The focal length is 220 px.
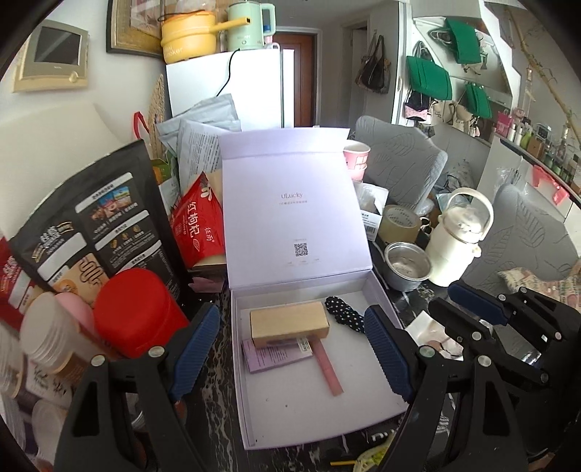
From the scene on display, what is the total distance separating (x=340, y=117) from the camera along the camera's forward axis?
2.741 m

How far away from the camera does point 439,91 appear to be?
1.132 metres

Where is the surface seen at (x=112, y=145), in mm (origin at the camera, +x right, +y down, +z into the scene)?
(-383, -217, 333)

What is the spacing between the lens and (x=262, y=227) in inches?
13.13

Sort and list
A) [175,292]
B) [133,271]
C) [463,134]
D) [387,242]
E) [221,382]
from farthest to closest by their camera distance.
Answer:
[463,134], [387,242], [175,292], [221,382], [133,271]

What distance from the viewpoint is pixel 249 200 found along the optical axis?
343mm

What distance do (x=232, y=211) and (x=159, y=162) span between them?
10.36 inches

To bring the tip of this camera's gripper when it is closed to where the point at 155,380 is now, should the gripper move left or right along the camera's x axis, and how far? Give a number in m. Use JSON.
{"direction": "left", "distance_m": 0.045}

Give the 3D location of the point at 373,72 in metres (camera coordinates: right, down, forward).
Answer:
(0.779, -1.597, 1.486)

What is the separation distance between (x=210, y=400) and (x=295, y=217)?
11.80 inches

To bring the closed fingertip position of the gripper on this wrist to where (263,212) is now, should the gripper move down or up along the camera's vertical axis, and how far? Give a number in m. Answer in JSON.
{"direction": "up", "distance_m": 0.086}

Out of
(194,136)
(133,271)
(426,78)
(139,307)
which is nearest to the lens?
(139,307)

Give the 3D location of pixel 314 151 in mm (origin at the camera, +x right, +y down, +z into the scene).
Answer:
(45, -171, 377)

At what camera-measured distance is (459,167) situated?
148.2cm

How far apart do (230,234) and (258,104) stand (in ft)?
2.308

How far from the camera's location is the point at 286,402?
23.8 cm

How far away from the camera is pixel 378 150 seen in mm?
706

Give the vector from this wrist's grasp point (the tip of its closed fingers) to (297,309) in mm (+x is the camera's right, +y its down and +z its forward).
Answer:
(11, 50, 158)

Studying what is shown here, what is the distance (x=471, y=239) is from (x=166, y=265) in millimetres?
490

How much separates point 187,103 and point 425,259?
0.926 meters

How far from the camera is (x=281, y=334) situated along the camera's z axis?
263mm

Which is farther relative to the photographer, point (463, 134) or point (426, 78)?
point (463, 134)

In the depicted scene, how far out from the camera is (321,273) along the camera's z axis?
0.327 meters

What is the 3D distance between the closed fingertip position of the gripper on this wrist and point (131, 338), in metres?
0.165

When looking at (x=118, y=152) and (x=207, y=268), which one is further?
(x=207, y=268)

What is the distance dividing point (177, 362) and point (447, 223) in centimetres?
40.9

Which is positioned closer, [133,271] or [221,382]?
[133,271]
